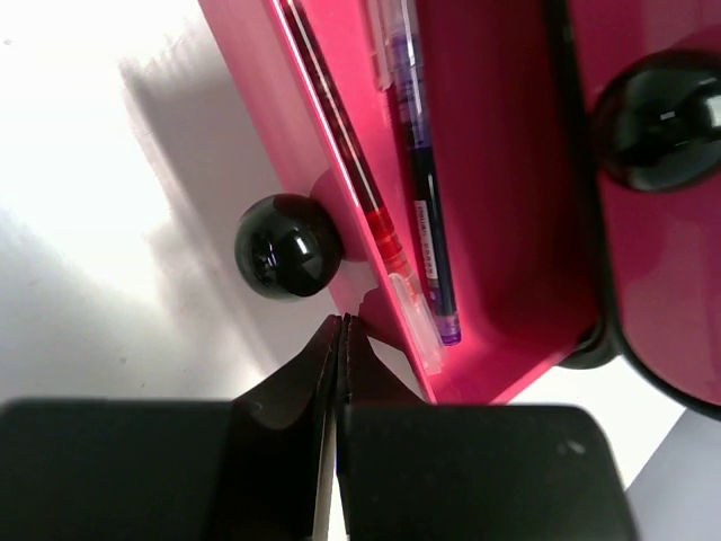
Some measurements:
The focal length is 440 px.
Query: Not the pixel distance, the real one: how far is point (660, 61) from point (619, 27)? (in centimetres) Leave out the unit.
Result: 1.9
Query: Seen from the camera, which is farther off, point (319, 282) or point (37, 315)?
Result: point (37, 315)
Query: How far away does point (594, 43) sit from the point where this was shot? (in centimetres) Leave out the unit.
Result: 11.0
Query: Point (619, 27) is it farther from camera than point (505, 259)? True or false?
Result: false
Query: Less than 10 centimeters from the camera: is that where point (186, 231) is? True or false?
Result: false
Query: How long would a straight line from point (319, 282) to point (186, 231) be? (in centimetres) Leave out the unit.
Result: 9.7
